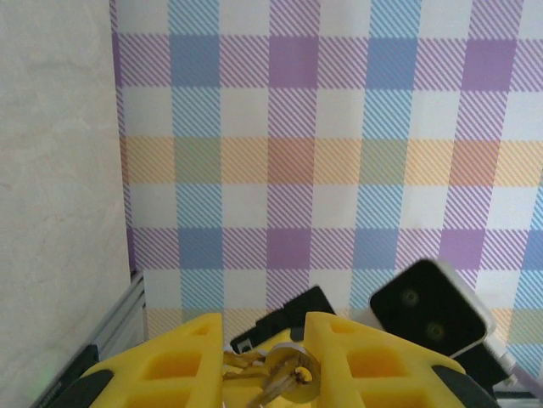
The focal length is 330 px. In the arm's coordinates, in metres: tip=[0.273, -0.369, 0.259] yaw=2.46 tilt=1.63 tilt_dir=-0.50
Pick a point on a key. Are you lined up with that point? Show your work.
Key: pixel (282, 384)
Spot straight below the gripper: left of the picture
Error right in the picture ≈ -0.007 m (measured in the arm's xy plane; from this camera angle, the point appears right of the landing spot)
Error up in the picture ≈ 0.026 m
Picture right, in the arm's axes = (cos(yaw), sin(yaw)) = (cos(2.46), sin(2.46)) = (-0.777, 0.630)
Picture up, in the arm's axes = (-sin(yaw), cos(yaw)) = (-0.630, -0.777)
Move = error right × picture right + error up × picture up = -0.007 × (-0.777, 0.630) + 0.026 × (-0.630, -0.777) = (-0.011, -0.025) m
New position = tip + move = (0.273, -0.369) + (-0.011, -0.025) = (0.262, -0.394) m
Length of the move = √((-0.011)² + (-0.025)²) = 0.027 m
Lined up (within 0.02 m)? 0.027 ≥ 0.02, so no
